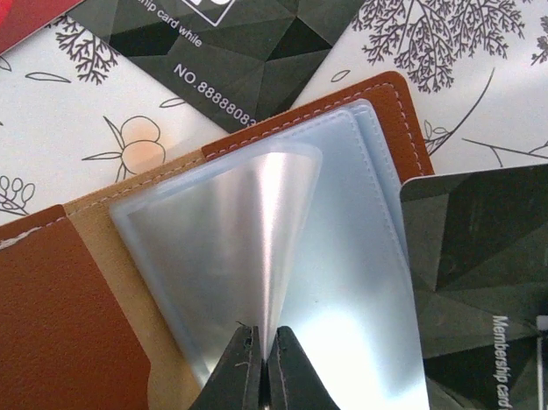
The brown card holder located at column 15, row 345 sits 6.1 centimetres from the gripper's fingertips.
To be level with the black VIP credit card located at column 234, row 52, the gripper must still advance 3.4 centimetres.
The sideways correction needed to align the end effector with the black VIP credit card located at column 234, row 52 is 0.9 centimetres left.
